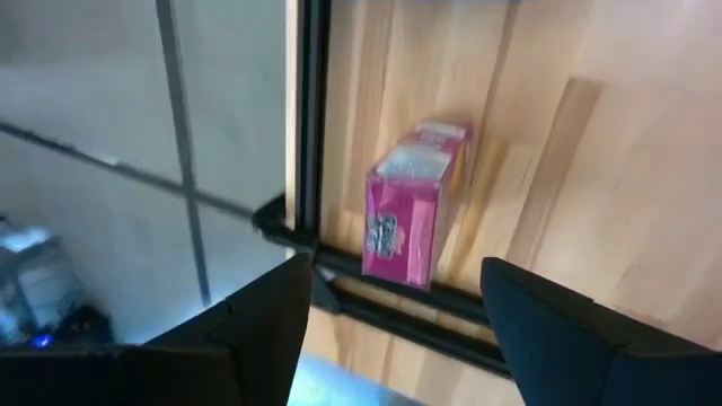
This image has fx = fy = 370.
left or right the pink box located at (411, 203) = Right.
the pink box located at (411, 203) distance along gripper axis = 8.3 cm.
